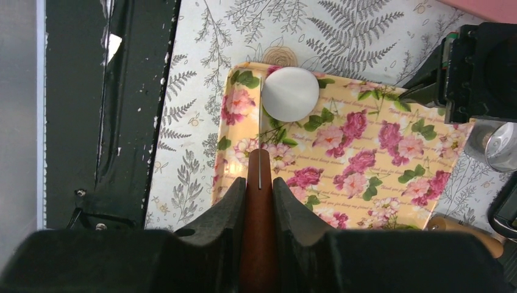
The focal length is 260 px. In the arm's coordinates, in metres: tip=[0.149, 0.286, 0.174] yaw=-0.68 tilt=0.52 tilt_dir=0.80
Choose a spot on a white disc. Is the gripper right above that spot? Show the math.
White disc: at (289, 94)
Spot straight below the gripper: (259, 182)
Gap right in the picture ≈ 0.040 m
Gap up in the picture ≈ 0.023 m
Picture right, in the arm's axes = (cos(yaw), sin(yaw)) = (cos(-0.68), sin(-0.68)) = (0.778, -0.629)
Picture up, in the arm's axes = (-sin(yaw), cos(yaw)) = (0.629, 0.778)
Move = gap right × picture right + gap up × picture up = 0.040 × (0.778, -0.629) + 0.023 × (0.629, 0.778) = (0.046, -0.007) m
Target = tip + move = (0.149, 0.286) + (0.046, -0.007) = (0.195, 0.279) m
Distance to move = √(0.046² + (-0.007)²) = 0.047 m
Lined up (within 0.02 m)? 0.047 ≥ 0.02, so no
